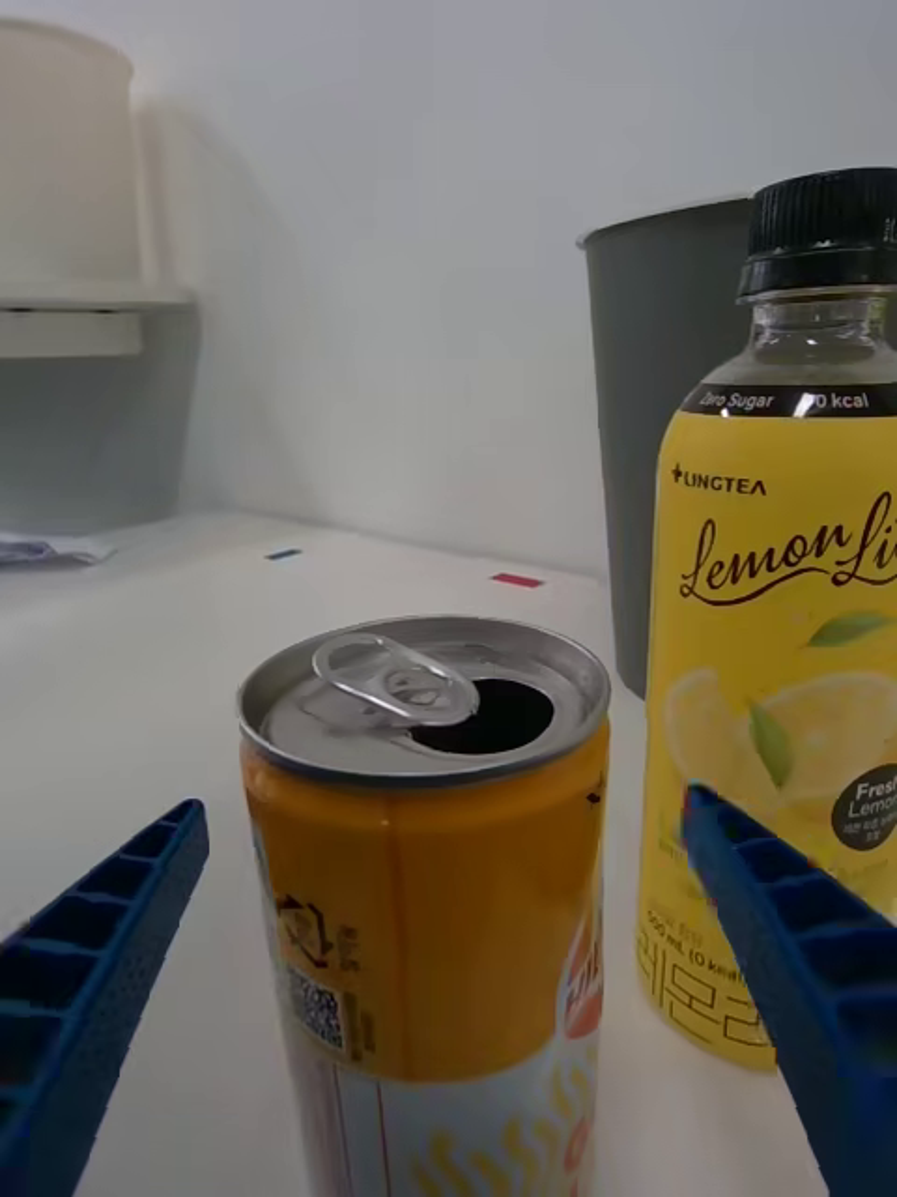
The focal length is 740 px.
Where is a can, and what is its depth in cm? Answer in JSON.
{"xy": [428, 850], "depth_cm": 8.3}
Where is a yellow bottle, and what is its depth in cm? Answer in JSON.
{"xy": [774, 605], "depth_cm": 14.7}
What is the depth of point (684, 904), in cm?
18.1
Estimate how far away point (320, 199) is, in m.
0.71
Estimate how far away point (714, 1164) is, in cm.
16.5
